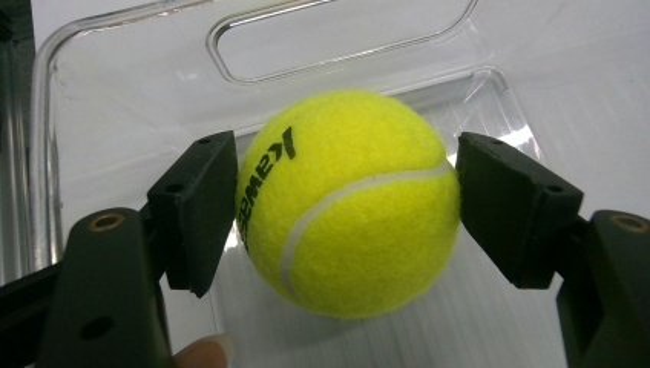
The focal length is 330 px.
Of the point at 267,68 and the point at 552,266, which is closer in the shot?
the point at 552,266

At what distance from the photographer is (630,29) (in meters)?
0.160

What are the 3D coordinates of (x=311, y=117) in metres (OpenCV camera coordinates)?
(-0.003, -0.015, 0.075)

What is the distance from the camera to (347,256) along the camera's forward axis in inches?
2.76

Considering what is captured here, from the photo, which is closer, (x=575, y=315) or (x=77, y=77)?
(x=575, y=315)

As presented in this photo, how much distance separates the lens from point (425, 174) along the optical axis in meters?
0.073

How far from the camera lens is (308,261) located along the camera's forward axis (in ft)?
0.233

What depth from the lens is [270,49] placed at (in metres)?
0.164

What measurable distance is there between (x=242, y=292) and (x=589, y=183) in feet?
0.500

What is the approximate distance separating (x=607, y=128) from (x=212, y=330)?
190 millimetres

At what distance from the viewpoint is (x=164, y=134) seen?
0.505ft

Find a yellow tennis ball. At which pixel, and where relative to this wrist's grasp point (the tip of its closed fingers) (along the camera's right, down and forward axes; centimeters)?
(348, 204), offset (0.0, 0.9, -4.1)

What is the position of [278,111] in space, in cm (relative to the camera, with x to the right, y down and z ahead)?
(-2.2, -3.4, 15.3)

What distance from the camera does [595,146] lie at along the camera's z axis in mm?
145

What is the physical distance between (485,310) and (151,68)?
0.613 ft

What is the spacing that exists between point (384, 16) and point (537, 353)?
0.162m

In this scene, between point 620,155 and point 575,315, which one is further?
point 620,155

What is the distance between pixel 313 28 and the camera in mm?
167
